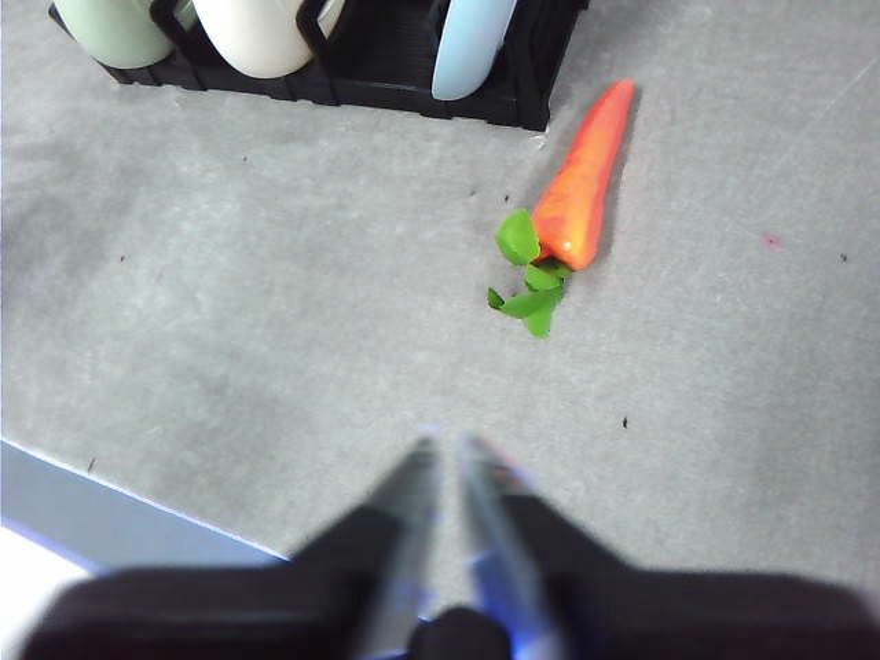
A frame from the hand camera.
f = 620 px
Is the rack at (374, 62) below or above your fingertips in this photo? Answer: Above.
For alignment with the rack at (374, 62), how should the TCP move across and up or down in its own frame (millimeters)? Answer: Left by 56mm; up by 89mm.
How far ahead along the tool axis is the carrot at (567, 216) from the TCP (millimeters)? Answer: 234mm.
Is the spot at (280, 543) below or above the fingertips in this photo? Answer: Below.
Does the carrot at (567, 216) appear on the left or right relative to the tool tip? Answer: Right.
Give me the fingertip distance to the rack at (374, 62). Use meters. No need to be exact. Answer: 0.40m.
